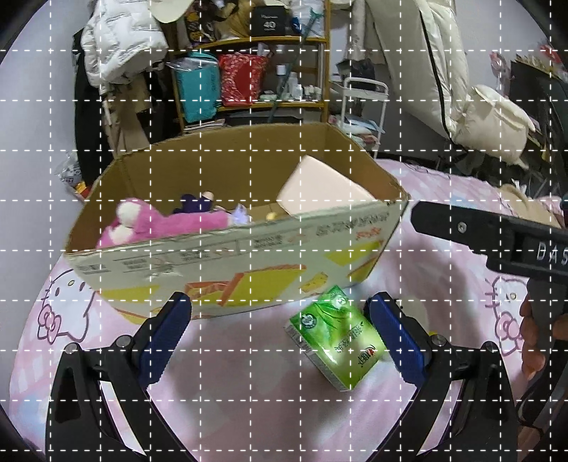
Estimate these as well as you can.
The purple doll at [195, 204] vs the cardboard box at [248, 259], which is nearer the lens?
the cardboard box
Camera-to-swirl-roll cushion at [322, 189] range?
16.0 cm
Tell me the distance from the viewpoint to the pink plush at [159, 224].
14.0 cm
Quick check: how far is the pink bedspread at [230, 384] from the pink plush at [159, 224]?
13.5 cm
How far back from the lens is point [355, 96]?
70.1 cm
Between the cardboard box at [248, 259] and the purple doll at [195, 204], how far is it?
12.2 cm
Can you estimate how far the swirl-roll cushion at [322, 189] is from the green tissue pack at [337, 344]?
11.6 cm
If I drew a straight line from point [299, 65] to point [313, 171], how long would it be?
111.0 cm
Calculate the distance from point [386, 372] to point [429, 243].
18.5 cm
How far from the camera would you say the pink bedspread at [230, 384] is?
14.1 cm
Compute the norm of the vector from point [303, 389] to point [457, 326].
17.8 cm
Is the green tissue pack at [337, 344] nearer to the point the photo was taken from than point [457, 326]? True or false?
true
